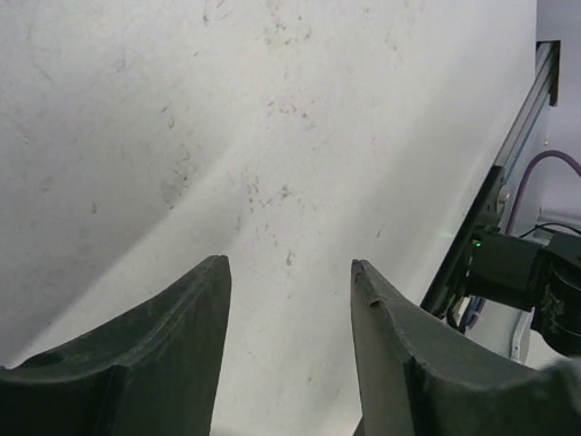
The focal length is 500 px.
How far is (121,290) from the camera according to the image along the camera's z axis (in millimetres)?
162

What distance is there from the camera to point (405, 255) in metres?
0.349

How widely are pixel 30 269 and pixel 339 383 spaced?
22.0cm

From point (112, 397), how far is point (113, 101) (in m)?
0.104

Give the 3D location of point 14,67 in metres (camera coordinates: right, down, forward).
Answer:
(-0.067, -0.036, 0.121)

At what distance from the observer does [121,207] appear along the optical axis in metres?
0.154

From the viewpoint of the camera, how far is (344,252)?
27.6 cm

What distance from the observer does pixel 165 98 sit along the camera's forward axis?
0.158 meters

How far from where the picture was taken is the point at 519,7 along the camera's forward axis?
0.436 m

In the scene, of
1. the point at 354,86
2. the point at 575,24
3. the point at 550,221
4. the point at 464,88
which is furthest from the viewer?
the point at 550,221

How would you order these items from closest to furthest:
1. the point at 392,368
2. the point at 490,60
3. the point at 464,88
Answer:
the point at 392,368, the point at 464,88, the point at 490,60

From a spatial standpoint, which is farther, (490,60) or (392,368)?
(490,60)

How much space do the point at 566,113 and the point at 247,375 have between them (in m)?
0.599

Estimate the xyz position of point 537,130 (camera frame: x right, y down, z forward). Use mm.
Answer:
(310, -110, 610)

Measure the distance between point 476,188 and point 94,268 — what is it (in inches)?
15.14

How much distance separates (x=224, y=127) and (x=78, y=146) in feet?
0.185

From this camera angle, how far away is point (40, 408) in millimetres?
47

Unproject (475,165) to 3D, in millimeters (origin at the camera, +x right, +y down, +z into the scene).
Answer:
(165, -47, 435)

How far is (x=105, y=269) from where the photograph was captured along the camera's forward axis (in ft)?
0.507

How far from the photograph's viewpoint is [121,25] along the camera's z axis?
140 millimetres

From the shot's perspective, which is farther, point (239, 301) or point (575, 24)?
point (575, 24)

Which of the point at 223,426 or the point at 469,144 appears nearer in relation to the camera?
the point at 223,426

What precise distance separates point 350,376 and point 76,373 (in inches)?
10.92
